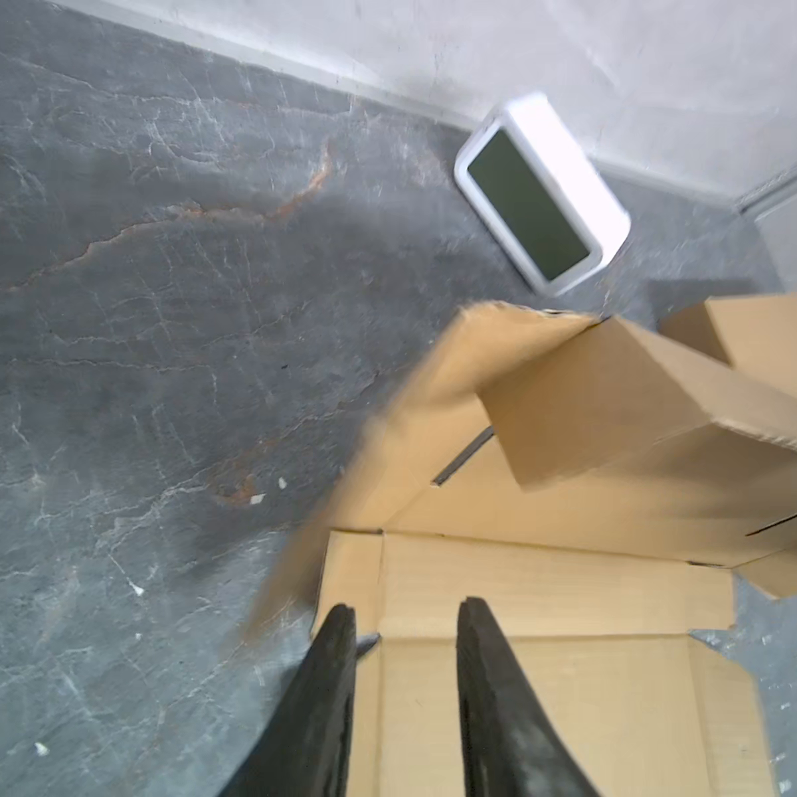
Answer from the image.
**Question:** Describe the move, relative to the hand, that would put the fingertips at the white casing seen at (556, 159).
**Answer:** The move is 11.1 cm to the right, 7.5 cm up and 28.8 cm forward.

